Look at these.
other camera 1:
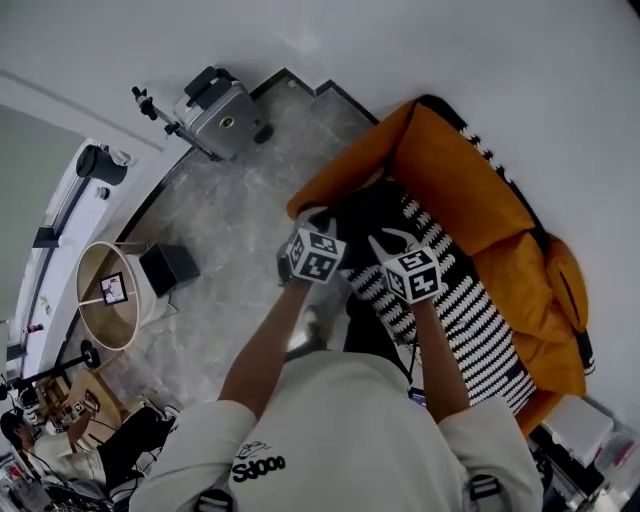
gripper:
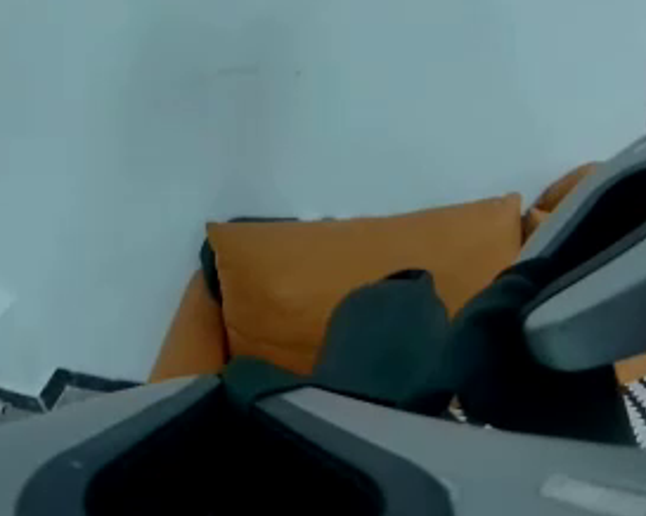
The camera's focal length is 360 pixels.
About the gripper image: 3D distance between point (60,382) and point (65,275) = 51 centimeters
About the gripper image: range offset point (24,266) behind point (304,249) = 15 centimeters
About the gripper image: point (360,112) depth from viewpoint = 64 centimeters
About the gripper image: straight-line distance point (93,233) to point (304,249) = 51 centimeters
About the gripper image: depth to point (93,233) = 71 centimeters
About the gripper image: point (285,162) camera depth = 67 centimeters
